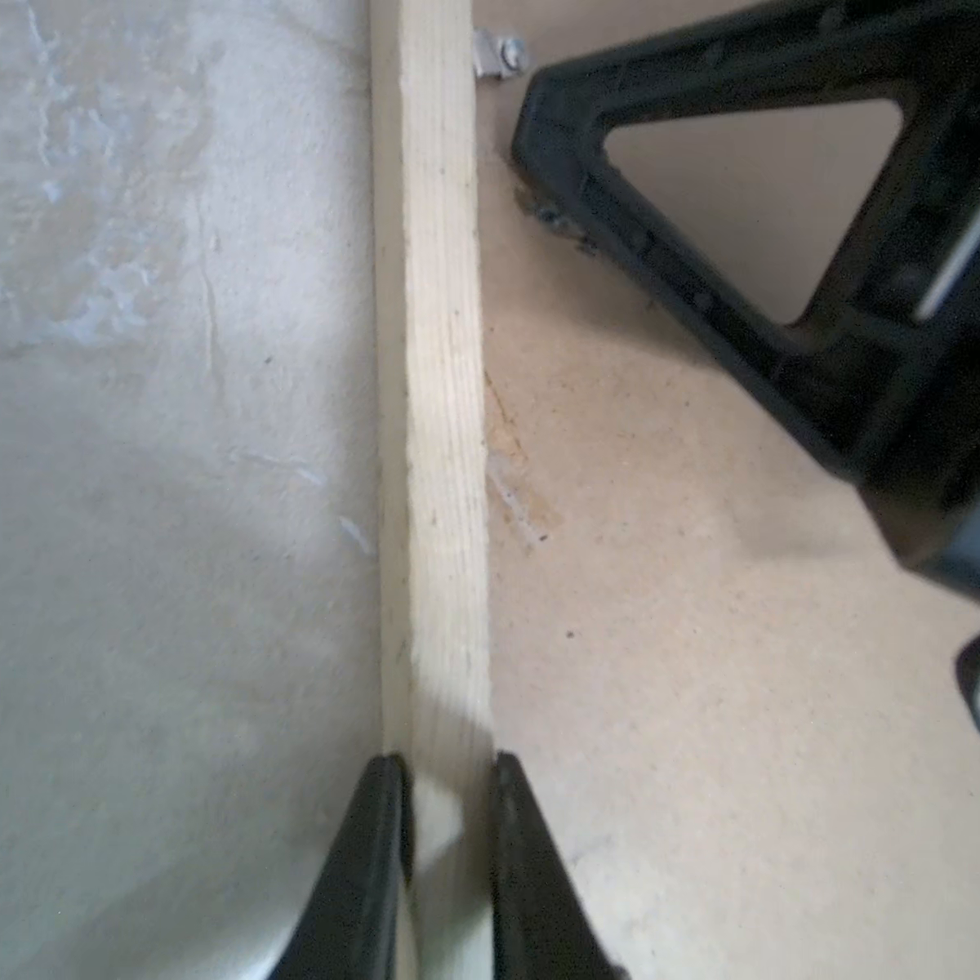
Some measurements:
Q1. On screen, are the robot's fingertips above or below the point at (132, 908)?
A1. above

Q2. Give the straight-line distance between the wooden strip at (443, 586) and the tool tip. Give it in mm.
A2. 32mm

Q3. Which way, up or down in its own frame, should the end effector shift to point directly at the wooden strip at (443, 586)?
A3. up

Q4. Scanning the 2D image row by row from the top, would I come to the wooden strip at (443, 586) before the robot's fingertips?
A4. yes

